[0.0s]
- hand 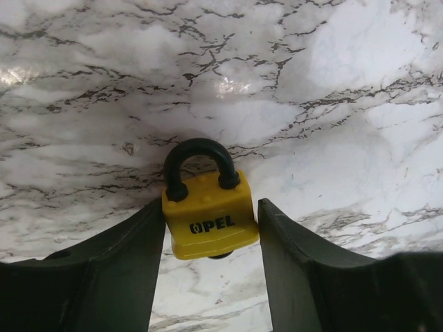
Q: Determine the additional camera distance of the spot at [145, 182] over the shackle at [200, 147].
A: 0.020 metres.
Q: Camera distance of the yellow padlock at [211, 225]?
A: 0.133 metres.
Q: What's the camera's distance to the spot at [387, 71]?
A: 0.141 metres.
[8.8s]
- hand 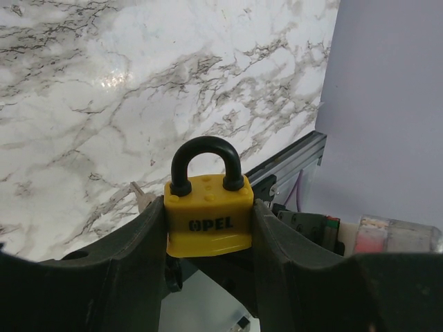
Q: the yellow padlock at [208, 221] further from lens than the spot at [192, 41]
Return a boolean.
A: False
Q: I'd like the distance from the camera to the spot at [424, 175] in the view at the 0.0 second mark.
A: 0.217 metres.
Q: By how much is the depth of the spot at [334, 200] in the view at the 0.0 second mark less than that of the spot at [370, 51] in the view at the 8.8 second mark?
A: 0.315 metres.
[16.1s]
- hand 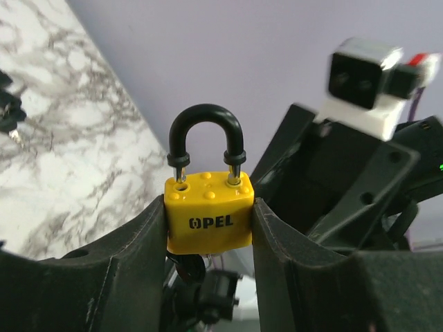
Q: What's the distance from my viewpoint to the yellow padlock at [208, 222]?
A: 0.130 metres.
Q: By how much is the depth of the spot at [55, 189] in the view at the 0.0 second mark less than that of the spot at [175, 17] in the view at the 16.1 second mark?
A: 0.444 metres.
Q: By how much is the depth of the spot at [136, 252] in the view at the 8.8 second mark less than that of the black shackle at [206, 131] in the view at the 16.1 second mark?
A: 0.603 metres.
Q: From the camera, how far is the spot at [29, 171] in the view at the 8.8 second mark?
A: 0.233 metres.
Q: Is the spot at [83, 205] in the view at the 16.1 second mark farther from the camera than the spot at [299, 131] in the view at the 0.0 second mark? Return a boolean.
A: True
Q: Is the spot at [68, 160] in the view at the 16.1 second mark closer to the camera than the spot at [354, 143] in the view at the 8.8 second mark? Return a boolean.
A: True
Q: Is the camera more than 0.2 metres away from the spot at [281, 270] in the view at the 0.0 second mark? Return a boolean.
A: False
